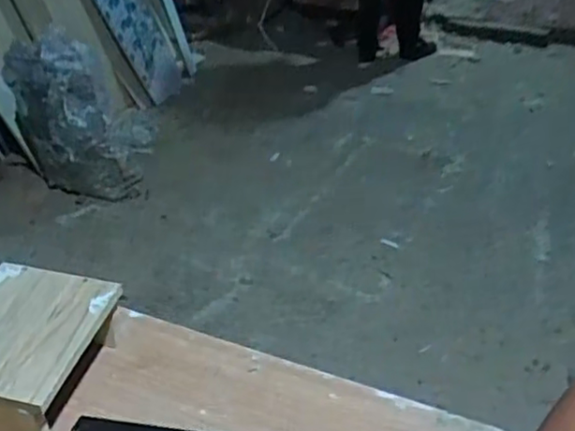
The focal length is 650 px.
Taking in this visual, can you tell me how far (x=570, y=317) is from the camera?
1.977 m

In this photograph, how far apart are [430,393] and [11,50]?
1788 millimetres

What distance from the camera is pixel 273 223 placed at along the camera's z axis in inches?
100.52

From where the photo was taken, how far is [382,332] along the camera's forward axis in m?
2.044

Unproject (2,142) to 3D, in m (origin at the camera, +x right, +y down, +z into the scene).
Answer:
(-1.187, -0.304, 2.638)

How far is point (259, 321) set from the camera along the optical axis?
80.55 inches

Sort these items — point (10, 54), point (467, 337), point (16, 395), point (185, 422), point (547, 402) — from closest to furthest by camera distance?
point (16, 395) < point (185, 422) < point (547, 402) < point (467, 337) < point (10, 54)

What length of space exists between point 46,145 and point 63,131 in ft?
0.277

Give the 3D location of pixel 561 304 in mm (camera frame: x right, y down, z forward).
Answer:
(831, 274, 2034)

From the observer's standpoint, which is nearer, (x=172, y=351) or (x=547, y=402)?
(x=172, y=351)

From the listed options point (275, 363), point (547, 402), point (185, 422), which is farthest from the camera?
point (547, 402)

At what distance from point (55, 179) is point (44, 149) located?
5.06 inches

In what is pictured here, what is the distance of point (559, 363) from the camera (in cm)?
187.8

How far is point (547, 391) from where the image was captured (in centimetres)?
181.9

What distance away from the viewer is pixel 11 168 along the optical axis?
2.642 metres

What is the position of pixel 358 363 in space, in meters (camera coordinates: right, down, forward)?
(0.209, 0.442, 1.931)

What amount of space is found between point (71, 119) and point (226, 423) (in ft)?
6.293

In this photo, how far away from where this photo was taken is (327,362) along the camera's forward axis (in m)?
1.939

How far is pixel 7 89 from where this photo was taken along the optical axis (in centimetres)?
257.3

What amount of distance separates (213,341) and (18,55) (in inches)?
68.16

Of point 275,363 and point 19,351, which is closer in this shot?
point 19,351

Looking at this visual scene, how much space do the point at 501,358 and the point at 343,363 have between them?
455 mm

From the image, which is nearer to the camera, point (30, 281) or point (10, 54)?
point (30, 281)
